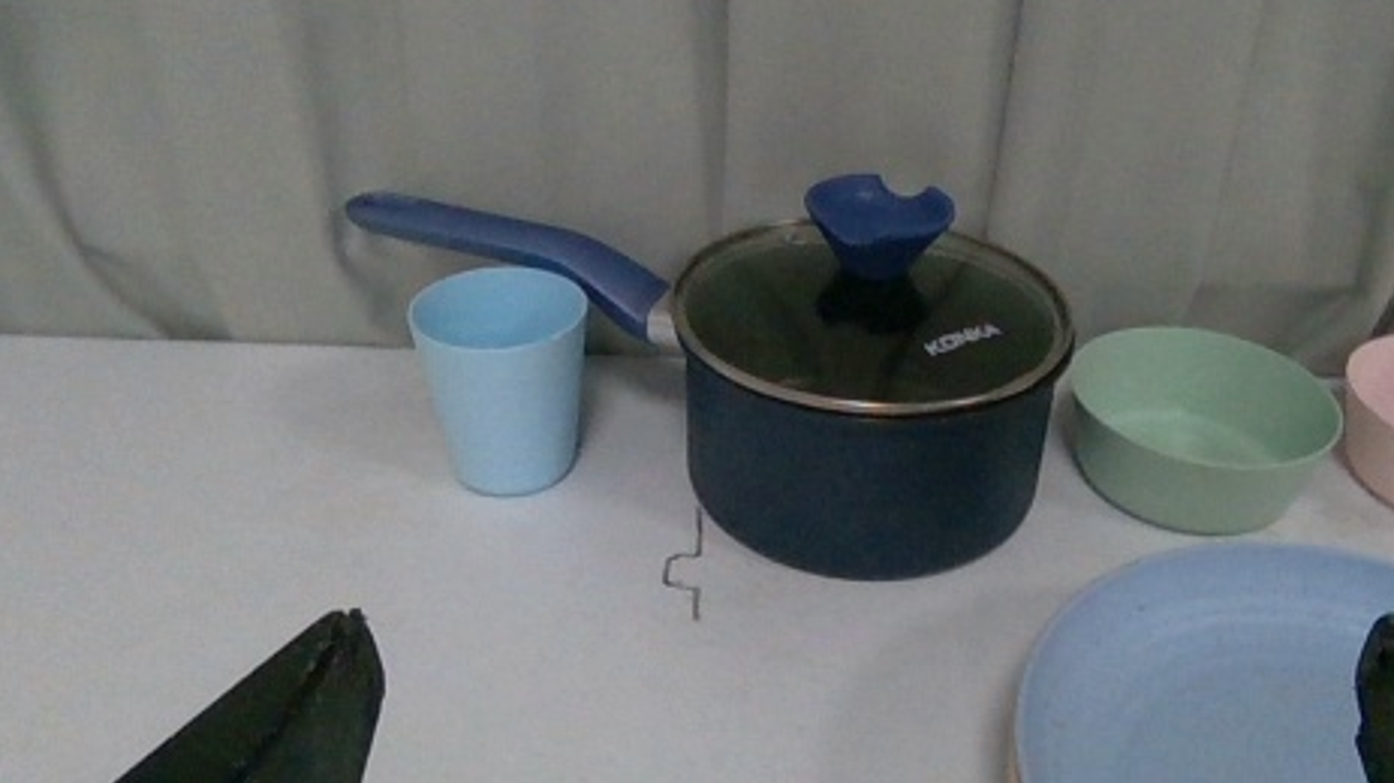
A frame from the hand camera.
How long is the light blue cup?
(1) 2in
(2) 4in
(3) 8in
(2) 4in
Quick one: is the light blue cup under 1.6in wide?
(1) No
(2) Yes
(1) No
